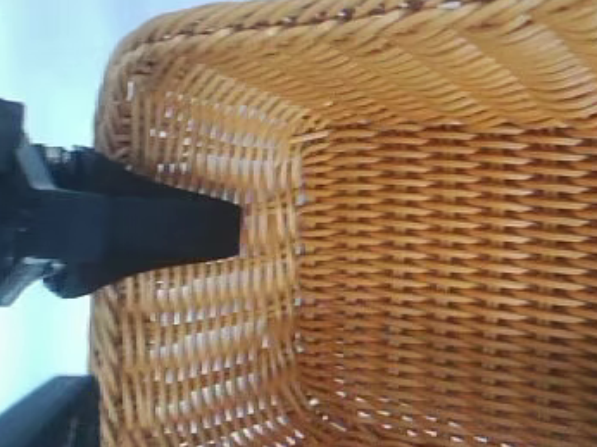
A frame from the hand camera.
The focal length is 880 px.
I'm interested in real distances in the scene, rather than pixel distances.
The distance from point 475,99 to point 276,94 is eight centimetres.
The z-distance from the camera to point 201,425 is thirty-five centimetres.
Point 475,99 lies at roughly twenty-eight centimetres from the camera.
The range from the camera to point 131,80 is thirty-two centimetres.
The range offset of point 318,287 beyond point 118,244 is seven centimetres.
